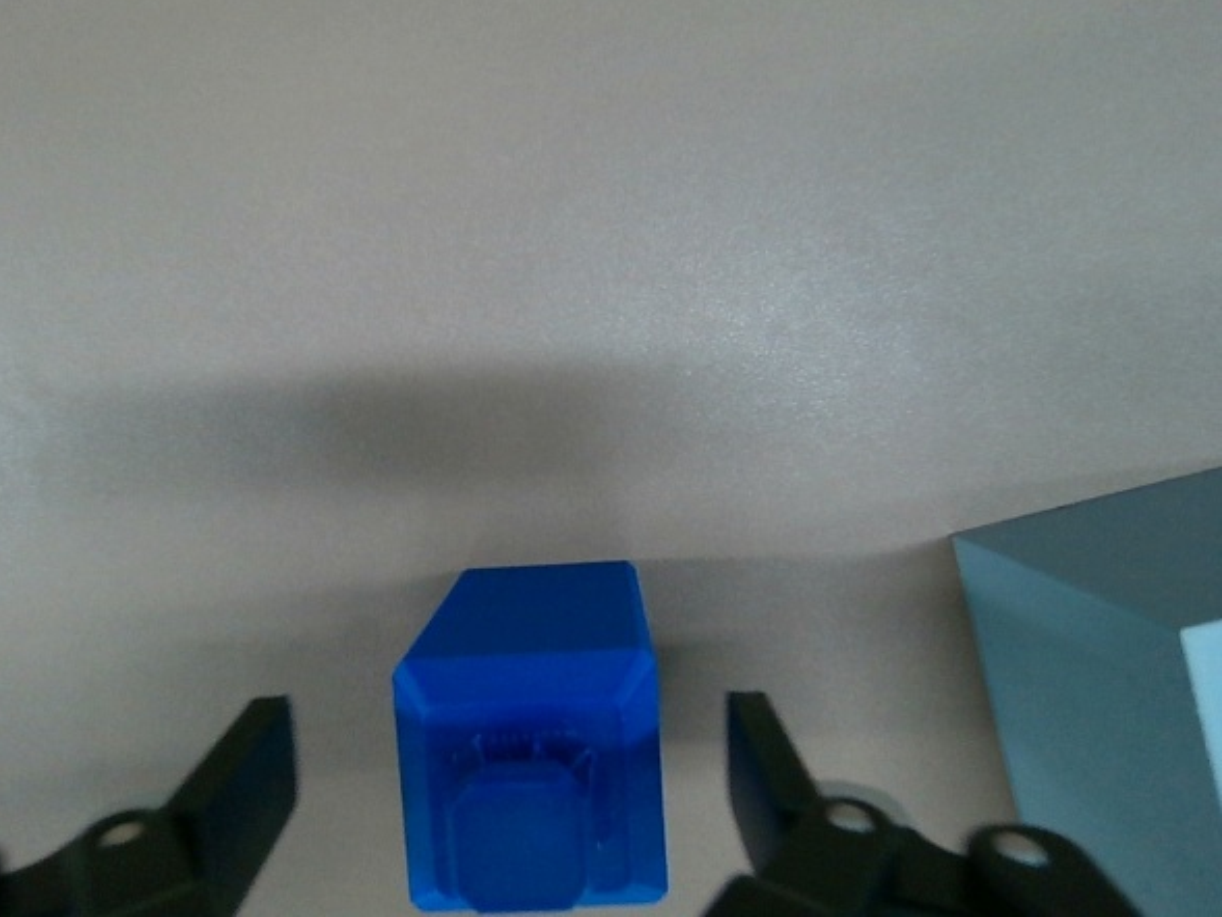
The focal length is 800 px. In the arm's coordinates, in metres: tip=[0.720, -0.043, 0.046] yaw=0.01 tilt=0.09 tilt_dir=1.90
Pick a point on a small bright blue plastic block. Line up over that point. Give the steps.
Small bright blue plastic block: at (528, 687)
Spot straight below the gripper: (517, 694)
Gap right in the picture ≈ 0.004 m
Gap up in the picture ≈ 0.008 m
Picture right, in the arm's axes = (cos(yaw), sin(yaw)) = (cos(0.01), sin(0.01)) = (1.000, 0.010)
Picture up, in the arm's axes = (-sin(yaw), cos(yaw)) = (-0.010, 1.000)
Move = gap right × picture right + gap up × picture up = 0.004 × (1.000, 0.010) + 0.008 × (-0.010, 1.000) = (0.004, 0.008) m
Goal = tip + move = (0.720, -0.043) + (0.004, 0.008) = (0.724, -0.035) m
Distance to move = √(0.004² + 0.008²) = 0.009 m
Lined up already (within 0.02 m)? 0.009 < 0.02, so yes
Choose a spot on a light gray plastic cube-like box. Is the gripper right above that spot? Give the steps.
Light gray plastic cube-like box: at (1094, 596)
Spot straight below the gripper: (517, 694)
Gap right in the picture ≈ 0.106 m
Gap up in the picture ≈ 0.019 m
Picture right, in the arm's axes = (cos(yaw), sin(yaw)) = (cos(0.01), sin(0.01)) = (1.000, 0.010)
Picture up, in the arm's axes = (-sin(yaw), cos(yaw)) = (-0.010, 1.000)
Move = gap right × picture right + gap up × picture up = 0.106 × (1.000, 0.010) + 0.019 × (-0.010, 1.000) = (0.106, 0.020) m
Goal = tip + move = (0.720, -0.043) + (0.106, 0.020) = (0.826, -0.023) m
Distance to move = √(0.106² + 0.020²) = 0.108 m
Lined up (within 0.02 m)? 0.108 ≥ 0.02, so no
